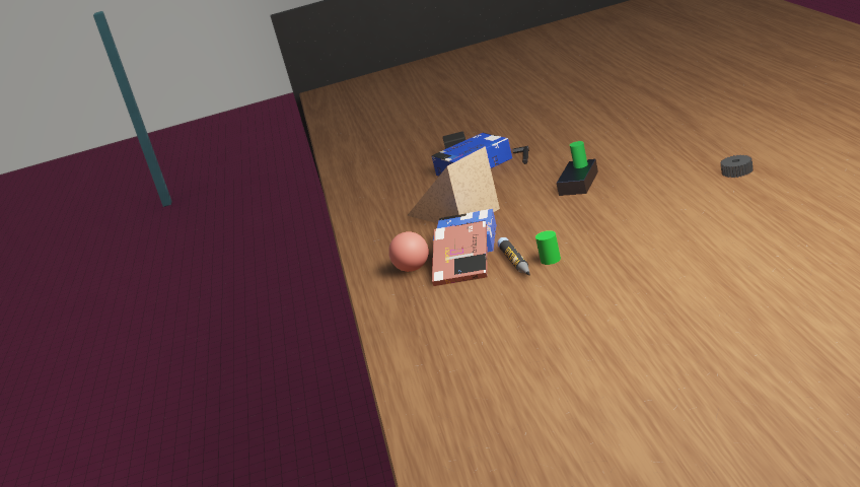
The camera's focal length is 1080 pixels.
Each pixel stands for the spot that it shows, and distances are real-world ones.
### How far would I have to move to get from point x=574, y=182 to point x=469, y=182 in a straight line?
123 mm.

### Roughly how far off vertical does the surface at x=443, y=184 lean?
0°.

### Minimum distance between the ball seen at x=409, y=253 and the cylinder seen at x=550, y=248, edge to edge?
123 mm.

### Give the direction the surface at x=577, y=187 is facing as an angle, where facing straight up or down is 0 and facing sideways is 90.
90°.

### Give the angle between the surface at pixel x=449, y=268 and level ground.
18°.

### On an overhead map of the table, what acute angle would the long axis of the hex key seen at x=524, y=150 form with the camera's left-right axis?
84°.

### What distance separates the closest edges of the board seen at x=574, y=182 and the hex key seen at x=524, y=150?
85 mm.

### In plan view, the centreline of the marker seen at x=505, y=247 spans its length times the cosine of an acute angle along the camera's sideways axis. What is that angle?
77°.

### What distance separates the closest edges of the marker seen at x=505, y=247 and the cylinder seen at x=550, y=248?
15 mm.

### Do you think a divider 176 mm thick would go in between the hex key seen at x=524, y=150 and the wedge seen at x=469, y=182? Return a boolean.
False

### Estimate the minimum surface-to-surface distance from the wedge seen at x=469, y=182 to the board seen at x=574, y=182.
70 mm.

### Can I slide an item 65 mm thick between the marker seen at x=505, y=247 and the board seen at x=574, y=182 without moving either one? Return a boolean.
True

